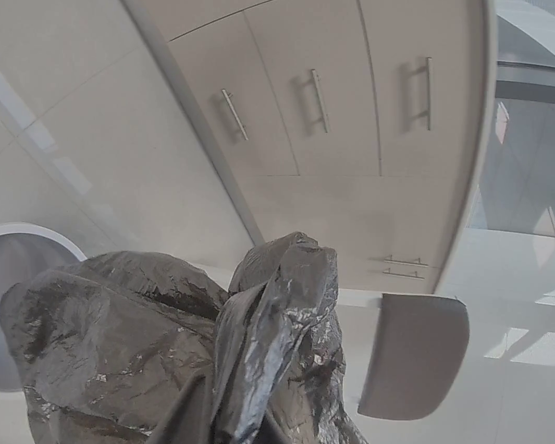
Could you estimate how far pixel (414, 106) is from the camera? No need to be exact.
In camera coordinates, pixel (414, 106) has a depth of 53 cm.
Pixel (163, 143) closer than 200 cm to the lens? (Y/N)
Y
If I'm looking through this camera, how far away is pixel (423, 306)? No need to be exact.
The depth of pixel (423, 306) is 48 cm.
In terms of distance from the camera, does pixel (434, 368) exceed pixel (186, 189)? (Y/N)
N
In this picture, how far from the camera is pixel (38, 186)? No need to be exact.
The photo places pixel (38, 186) at a depth of 40 cm.
